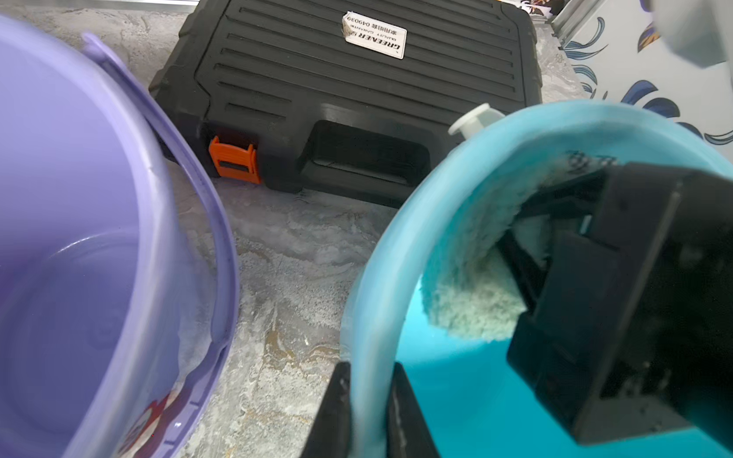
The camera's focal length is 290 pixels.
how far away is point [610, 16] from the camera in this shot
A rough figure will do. 46 cm
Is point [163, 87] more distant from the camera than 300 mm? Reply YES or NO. NO
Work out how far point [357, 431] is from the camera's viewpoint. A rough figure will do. 7 cm
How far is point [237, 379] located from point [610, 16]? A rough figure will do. 70 cm
